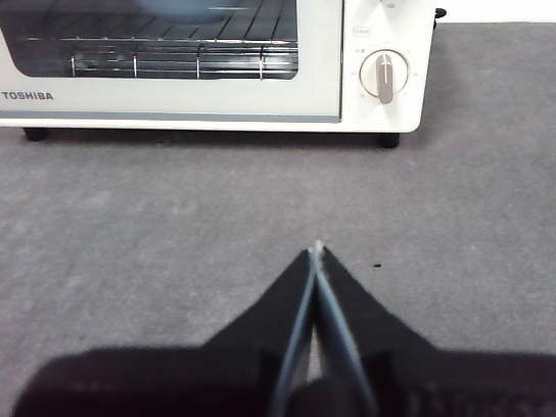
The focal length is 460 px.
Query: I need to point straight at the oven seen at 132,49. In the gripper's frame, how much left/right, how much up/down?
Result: Shift 14.1 centimeters left and 3.1 centimeters up.
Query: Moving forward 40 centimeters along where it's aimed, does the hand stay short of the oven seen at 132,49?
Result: No
